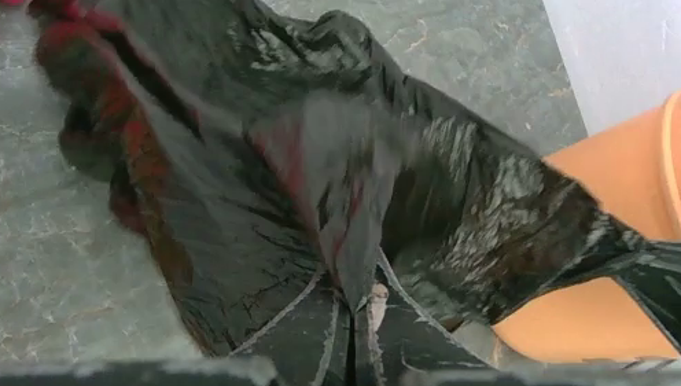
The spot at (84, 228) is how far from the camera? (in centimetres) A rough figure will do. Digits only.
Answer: 40
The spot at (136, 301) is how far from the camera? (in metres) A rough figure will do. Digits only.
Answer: 0.41
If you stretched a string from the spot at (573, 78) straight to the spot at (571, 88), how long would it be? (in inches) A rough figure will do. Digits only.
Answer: 1
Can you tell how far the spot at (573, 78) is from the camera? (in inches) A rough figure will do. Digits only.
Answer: 34
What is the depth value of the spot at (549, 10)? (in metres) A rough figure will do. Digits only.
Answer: 0.92
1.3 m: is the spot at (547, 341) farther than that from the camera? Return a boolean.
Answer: false
